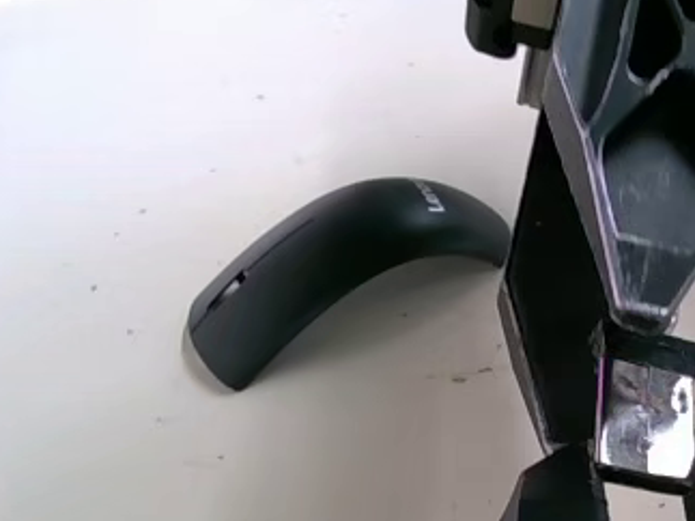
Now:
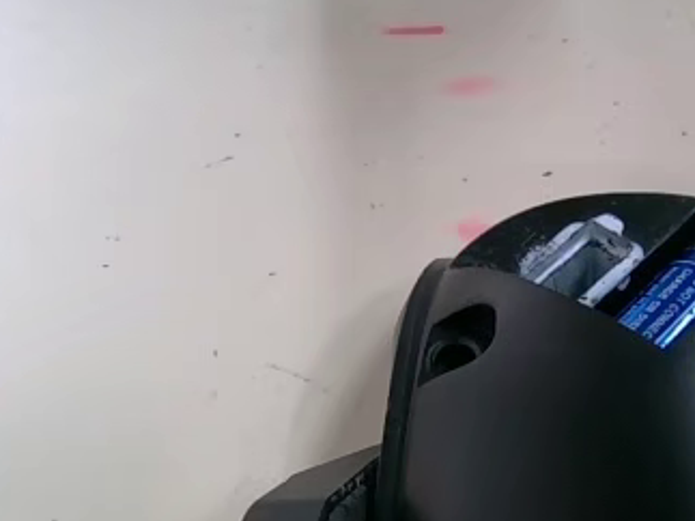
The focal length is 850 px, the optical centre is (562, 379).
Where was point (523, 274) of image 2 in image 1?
out of view
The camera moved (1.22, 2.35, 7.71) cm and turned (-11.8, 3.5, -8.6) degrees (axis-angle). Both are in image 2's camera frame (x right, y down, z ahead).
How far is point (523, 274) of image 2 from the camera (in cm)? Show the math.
In image 1: out of view, so can't triangulate
Estimated depth ≈ 10.2 cm
